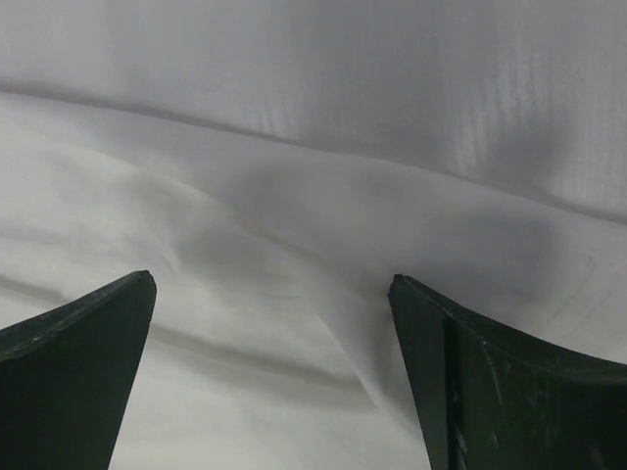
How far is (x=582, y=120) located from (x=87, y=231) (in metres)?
0.191

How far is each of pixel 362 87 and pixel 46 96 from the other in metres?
0.130

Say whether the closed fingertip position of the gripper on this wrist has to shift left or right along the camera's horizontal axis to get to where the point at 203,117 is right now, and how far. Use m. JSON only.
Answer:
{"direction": "left", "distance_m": 0.027}

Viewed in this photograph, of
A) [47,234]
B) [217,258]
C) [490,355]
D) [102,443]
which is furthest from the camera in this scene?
[47,234]

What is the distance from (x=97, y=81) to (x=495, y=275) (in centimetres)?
16.3

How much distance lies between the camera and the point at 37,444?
8.0cm

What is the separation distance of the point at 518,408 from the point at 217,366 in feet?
0.477

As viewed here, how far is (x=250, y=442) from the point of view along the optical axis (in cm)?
20.2

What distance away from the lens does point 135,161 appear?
16.5 centimetres

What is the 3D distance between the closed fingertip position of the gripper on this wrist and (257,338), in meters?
0.042

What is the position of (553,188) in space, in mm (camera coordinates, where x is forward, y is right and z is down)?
(130, 72, -14)

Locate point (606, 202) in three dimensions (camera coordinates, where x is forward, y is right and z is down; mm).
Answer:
(127, 86, -10)

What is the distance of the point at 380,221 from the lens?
0.148m

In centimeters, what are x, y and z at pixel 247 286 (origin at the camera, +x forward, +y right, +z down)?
(17.2, -2.7, 2.1)

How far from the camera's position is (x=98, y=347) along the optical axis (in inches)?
4.10

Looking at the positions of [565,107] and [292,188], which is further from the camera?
[292,188]

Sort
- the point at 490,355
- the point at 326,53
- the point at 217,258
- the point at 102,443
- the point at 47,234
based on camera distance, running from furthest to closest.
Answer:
the point at 47,234 > the point at 217,258 > the point at 326,53 > the point at 102,443 > the point at 490,355

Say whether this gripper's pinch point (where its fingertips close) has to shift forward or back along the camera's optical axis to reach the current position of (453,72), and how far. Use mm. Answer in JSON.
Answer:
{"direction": "back", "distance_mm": 23}

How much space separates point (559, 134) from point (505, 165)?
1.6 cm

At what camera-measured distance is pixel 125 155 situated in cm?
16.6

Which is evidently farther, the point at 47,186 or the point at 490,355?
the point at 47,186

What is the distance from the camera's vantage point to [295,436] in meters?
0.193

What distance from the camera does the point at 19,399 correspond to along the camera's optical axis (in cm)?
7.4

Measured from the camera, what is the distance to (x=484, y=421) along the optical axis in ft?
0.280

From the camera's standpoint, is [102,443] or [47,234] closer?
[102,443]

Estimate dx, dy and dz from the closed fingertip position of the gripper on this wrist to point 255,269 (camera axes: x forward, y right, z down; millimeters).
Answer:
(19, -10, -3)

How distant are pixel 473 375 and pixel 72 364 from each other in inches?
3.48
